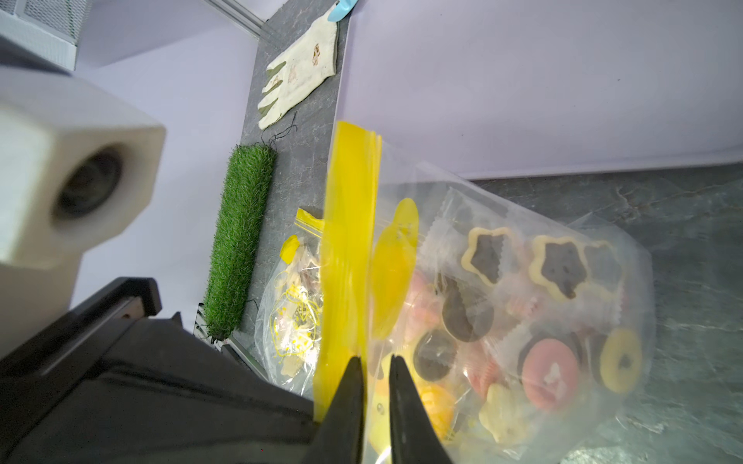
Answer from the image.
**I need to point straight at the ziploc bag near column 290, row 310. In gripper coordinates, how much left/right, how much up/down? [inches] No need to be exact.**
4 in left, 6 in down

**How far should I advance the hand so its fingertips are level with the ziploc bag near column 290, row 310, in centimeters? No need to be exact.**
19 cm

